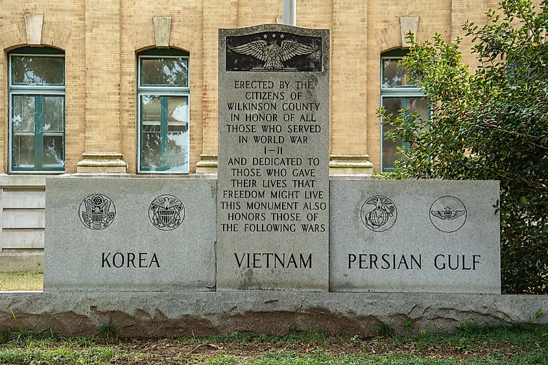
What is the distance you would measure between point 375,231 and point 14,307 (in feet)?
12.0

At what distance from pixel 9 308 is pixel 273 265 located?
260 cm

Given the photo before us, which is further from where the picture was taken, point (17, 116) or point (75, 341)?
point (17, 116)

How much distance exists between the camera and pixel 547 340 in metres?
5.28

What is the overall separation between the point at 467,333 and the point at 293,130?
2.64 m

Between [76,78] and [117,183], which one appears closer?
[117,183]

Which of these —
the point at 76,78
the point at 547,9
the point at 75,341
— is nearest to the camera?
the point at 75,341

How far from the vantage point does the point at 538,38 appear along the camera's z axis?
6906 millimetres

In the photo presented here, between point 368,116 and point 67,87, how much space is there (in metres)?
6.80

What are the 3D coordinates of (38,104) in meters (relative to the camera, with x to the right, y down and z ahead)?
(-5.41, -1.80, 13.38)

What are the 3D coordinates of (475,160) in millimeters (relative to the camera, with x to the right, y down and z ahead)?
(2402, -263, 6961)

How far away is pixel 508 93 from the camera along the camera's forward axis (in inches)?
266

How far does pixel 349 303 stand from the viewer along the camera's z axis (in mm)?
5781

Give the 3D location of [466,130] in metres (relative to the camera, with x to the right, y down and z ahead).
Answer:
(2.20, -0.59, 6.67)

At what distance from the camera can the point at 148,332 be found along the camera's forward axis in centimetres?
573

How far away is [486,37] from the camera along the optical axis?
23.7 ft

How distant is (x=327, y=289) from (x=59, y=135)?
9.57 meters

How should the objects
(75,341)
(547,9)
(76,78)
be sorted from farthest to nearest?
(76,78), (547,9), (75,341)

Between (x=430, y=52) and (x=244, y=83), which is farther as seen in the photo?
(x=430, y=52)

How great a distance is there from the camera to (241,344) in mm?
5500

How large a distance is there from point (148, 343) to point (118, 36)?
9137 mm

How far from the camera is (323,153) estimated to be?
19.8 feet

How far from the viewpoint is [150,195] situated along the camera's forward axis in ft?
19.5
